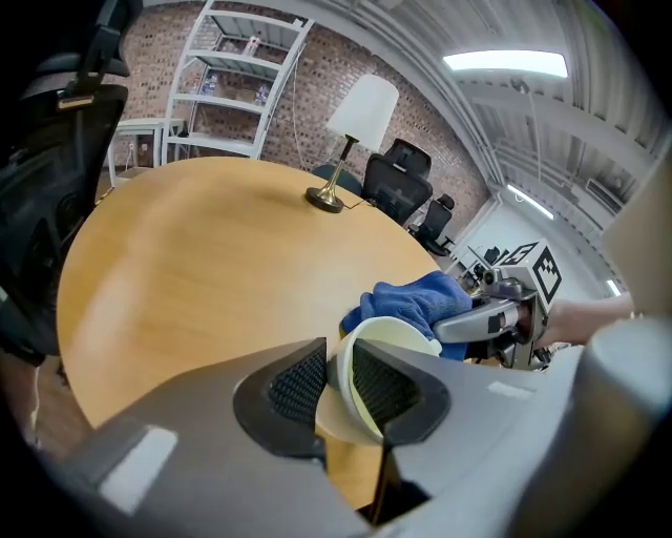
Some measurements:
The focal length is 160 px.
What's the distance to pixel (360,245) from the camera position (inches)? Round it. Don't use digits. Fifteen inches
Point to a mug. (411,335)
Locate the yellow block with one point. Yellow block not visible
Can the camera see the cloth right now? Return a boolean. True
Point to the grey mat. Not found
